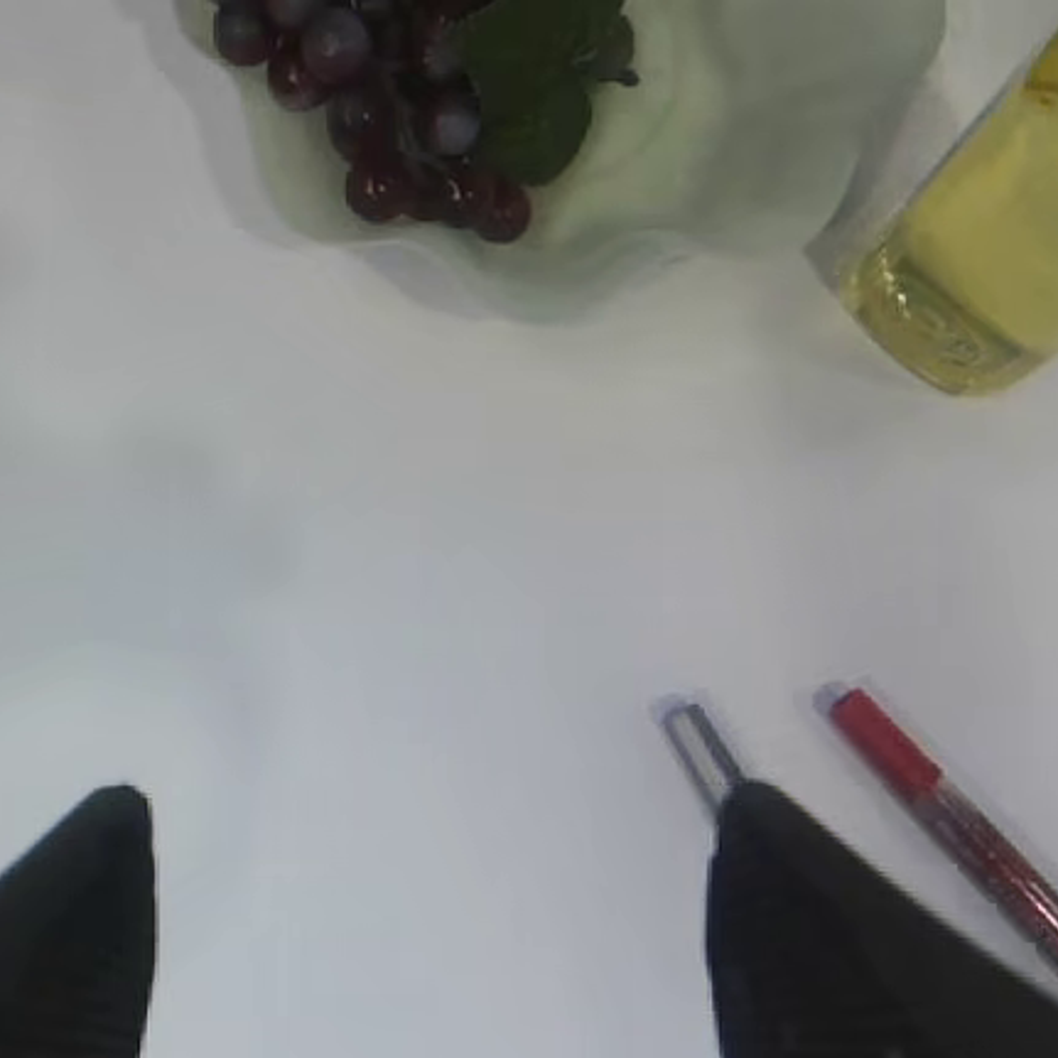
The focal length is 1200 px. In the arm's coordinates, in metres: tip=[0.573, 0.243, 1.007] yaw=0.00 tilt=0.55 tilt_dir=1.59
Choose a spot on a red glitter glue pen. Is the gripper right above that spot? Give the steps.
Red glitter glue pen: pixel (1000, 870)
Where the gripper would land: (427, 808)
Gap right in the picture ≈ 0.163 m
Gap up in the picture ≈ -0.015 m
Picture right, in the arm's axes = (cos(yaw), sin(yaw)) = (cos(0.00), sin(0.00)) = (1.000, 0.000)
Picture up, in the arm's axes = (-sin(yaw), cos(yaw)) = (0.000, 1.000)
Move = gap right · picture right + gap up · picture up = 0.163 · (1.000, 0.000) + (-0.015) · (0.000, 1.000) = (0.163, -0.015) m
Target = tip + move = (0.573, 0.243) + (0.163, -0.015) = (0.736, 0.228) m
Distance to move = √(0.163² + (-0.015)²) = 0.164 m
Lined up (within 0.02 m)? 0.164 ≥ 0.02, so no
